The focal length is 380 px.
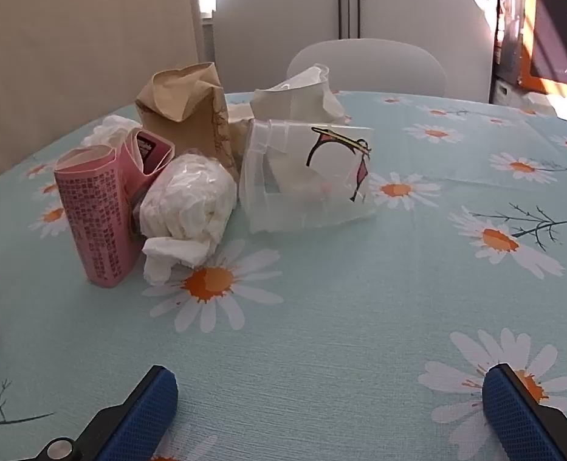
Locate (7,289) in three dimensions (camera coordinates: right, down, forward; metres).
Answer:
(-0.167, 0.029, 0.178)

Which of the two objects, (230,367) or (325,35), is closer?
(230,367)

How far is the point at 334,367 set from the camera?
121 millimetres

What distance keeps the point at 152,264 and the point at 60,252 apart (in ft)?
0.348

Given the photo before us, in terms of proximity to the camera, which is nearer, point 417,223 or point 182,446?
point 182,446

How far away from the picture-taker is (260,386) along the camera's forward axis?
11.7 cm

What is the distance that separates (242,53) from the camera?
1.261 m

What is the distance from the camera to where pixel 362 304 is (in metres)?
0.146

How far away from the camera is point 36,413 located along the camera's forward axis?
0.107 m

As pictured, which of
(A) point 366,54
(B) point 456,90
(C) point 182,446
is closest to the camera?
(C) point 182,446

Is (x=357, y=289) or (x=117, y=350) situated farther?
(x=357, y=289)

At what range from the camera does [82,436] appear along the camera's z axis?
72 millimetres

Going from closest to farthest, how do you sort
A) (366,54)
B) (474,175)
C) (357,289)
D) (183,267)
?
(357,289) → (183,267) → (474,175) → (366,54)

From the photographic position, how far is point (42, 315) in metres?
0.156

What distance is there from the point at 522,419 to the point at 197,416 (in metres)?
0.097

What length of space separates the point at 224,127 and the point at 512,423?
0.686 ft

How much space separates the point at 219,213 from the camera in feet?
0.569

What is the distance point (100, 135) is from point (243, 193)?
133 millimetres

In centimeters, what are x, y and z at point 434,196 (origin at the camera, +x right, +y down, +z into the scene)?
(9.5, -2.3, 22.3)

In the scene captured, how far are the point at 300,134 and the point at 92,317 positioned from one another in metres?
0.130

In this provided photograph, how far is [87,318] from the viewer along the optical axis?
6.00 inches

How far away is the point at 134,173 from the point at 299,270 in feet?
0.311

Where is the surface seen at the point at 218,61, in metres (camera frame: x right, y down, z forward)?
(-0.255, -0.637, 1.299)
